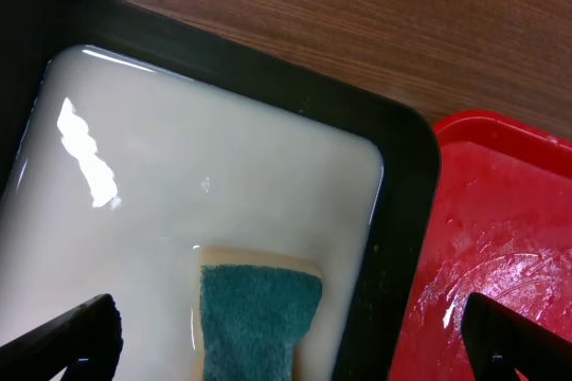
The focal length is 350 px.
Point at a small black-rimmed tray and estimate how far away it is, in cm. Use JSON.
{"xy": [17, 32], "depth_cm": 13.3}
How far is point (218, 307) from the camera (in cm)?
14.1
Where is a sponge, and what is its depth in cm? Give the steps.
Location: (260, 286)
Edges: (199, 312), (310, 322)
Size in the image = √((310 − 199)² + (322 − 312)²) = 111 px
True size ≈ 4.7 cm
Distance = focal length × true size ÷ size in the image = 350 × 4.7 ÷ 111 = 14.8 cm
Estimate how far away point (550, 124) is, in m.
0.215
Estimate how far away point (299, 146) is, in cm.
17.7
